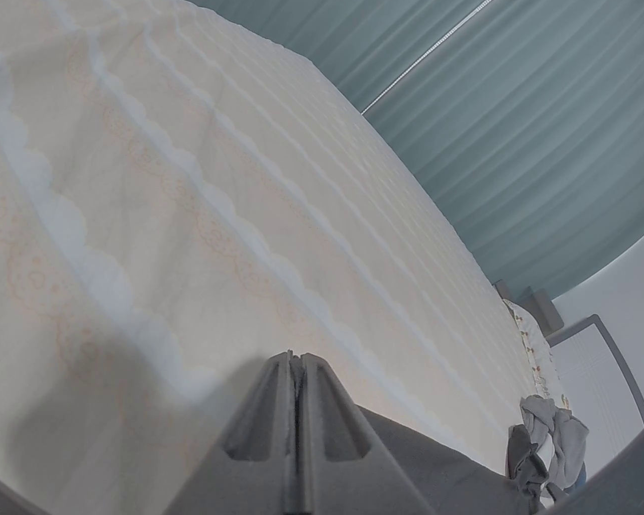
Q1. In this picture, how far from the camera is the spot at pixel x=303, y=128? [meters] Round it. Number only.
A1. 0.31

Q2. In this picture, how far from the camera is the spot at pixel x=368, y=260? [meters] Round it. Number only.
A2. 0.24

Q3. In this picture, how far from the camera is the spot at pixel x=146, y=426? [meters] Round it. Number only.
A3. 0.06

